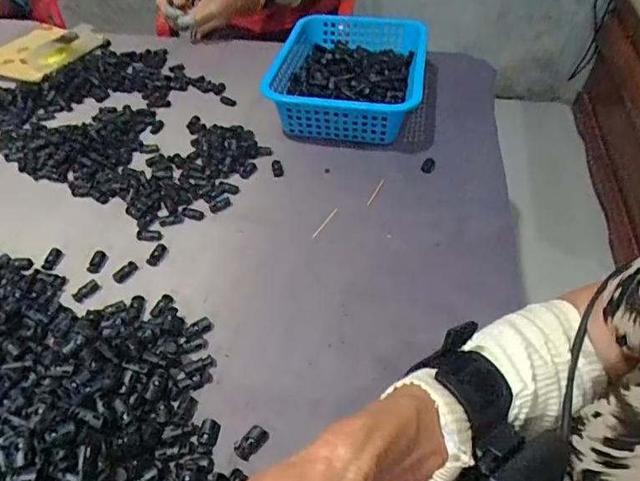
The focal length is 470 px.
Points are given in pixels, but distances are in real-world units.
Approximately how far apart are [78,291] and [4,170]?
290mm

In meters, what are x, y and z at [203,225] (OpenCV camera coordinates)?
(-0.141, -0.018, 0.575)

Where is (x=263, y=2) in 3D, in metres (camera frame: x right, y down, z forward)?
(-0.113, -0.474, 0.945)

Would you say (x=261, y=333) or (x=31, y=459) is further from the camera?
(x=261, y=333)

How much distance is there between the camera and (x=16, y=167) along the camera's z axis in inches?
26.20

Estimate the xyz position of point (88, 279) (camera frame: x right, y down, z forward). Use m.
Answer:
(-0.251, 0.043, 0.514)

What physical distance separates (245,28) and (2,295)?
790mm

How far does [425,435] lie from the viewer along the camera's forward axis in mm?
227

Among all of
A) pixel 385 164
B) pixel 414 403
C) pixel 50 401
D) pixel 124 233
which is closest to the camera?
pixel 414 403

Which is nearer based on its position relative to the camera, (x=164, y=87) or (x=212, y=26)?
(x=164, y=87)

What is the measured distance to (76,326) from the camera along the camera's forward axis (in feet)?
1.484

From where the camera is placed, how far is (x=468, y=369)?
0.256 metres

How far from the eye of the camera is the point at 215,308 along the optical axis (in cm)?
48.7

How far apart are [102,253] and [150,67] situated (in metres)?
0.456

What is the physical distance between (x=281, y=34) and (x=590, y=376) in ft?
3.059

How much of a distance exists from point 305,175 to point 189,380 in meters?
0.317

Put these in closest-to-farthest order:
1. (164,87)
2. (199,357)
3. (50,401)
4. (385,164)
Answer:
(50,401)
(199,357)
(385,164)
(164,87)

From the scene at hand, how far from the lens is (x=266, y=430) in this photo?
39.5 cm

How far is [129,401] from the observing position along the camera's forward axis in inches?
15.58

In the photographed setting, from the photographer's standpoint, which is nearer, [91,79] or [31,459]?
[31,459]

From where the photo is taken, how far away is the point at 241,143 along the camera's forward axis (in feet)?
2.193

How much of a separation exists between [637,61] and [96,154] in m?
1.259

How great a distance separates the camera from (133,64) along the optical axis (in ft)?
2.801
